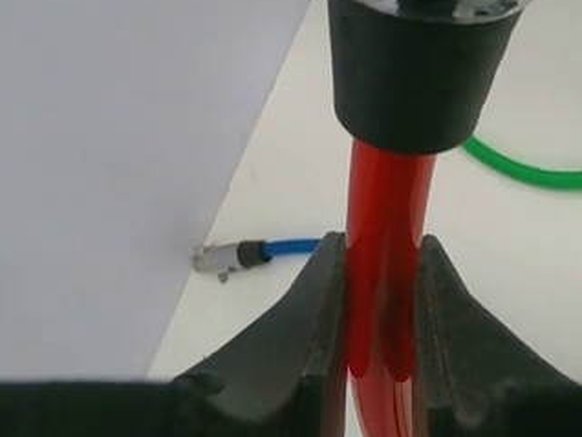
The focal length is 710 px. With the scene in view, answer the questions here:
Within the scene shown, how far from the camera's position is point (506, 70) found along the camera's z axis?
1.654 feet

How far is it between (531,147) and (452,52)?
429mm

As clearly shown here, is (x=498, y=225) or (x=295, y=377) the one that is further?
(x=498, y=225)

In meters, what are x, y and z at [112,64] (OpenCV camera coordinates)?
(-0.135, -0.118, 0.559)

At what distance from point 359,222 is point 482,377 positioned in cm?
3.8

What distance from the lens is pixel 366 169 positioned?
9.7 centimetres

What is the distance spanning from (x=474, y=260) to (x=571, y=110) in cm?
12.4

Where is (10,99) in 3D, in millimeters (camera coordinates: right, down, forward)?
(-193, -84, 521)

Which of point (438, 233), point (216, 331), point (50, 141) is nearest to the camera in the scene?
point (438, 233)

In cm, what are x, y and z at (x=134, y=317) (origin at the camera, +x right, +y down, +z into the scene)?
(-13.4, 8.5, 65.7)

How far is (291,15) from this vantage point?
655 mm

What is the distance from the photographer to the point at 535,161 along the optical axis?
0.473m

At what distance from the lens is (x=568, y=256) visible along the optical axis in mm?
443

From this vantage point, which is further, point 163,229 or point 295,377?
point 163,229

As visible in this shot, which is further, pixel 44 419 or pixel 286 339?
pixel 286 339

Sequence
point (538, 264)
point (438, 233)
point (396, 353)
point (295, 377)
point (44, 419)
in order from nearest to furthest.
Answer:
point (44, 419)
point (295, 377)
point (396, 353)
point (538, 264)
point (438, 233)

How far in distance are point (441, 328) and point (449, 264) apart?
0.098ft

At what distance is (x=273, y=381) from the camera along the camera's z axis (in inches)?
3.03

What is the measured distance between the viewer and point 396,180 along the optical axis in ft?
0.318

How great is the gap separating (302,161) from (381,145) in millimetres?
532

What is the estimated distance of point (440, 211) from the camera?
20.33 inches

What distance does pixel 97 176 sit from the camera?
1.923 feet

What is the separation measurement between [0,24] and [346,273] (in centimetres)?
45.2
